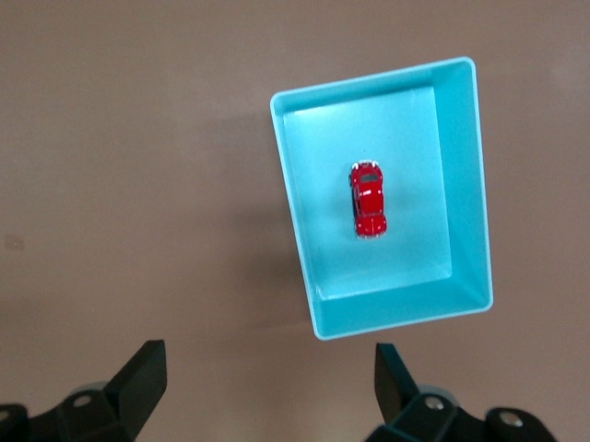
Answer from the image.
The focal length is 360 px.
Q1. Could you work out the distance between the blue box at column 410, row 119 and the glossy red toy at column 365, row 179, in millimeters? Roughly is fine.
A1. Approx. 111 mm.

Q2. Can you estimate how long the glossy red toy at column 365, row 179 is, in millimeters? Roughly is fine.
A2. Approx. 110 mm.

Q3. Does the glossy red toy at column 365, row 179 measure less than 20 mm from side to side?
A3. No.

